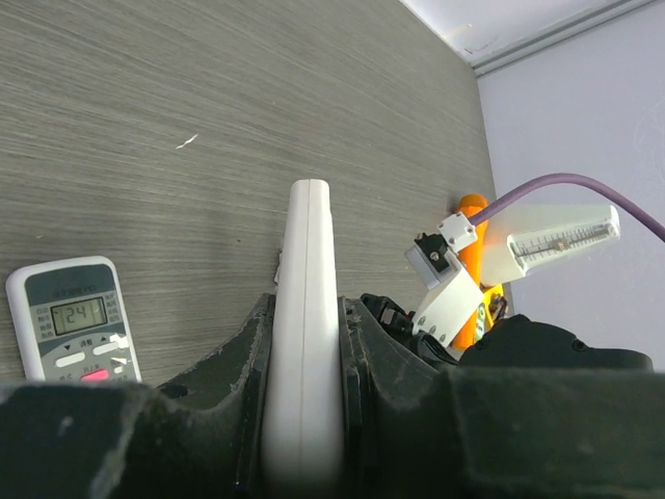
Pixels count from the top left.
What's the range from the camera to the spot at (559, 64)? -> 0.851 m
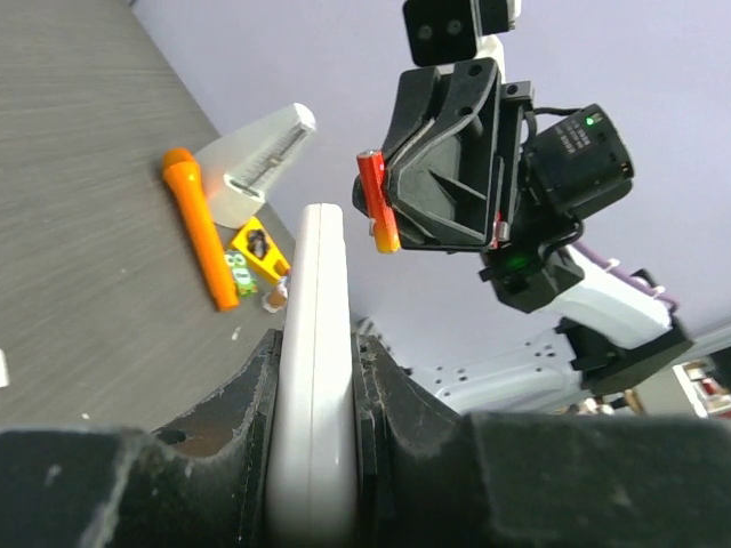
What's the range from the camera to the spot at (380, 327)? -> 0.956 m
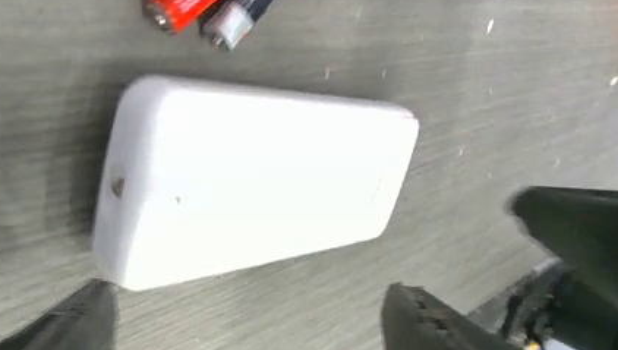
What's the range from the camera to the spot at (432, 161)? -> 0.306 m
